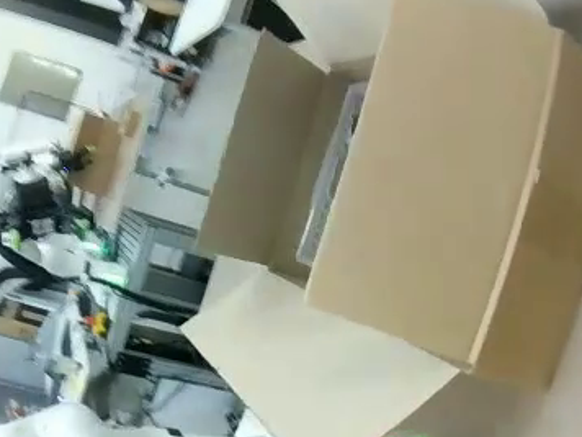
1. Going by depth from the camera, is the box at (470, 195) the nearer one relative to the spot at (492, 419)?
yes
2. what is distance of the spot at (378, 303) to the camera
0.398 m
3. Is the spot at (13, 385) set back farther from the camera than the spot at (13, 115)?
no
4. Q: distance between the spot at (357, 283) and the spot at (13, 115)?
5.760 m
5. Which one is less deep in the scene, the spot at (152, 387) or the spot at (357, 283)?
the spot at (357, 283)
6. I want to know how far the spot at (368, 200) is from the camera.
0.405 m
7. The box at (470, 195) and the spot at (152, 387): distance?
2.099 m
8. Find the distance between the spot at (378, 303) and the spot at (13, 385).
5.061 m
